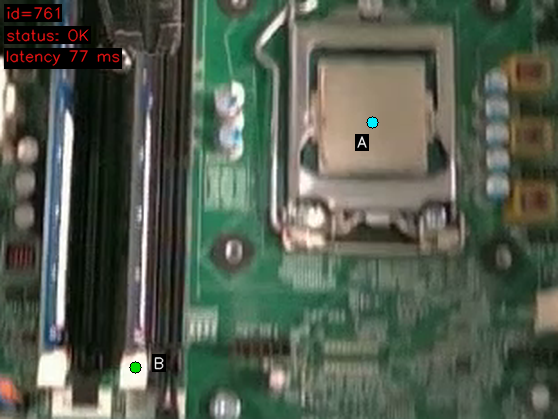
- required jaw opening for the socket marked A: 4.7 centimetres
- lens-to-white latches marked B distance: 18.2 centimetres
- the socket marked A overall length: 6.7 centimetres
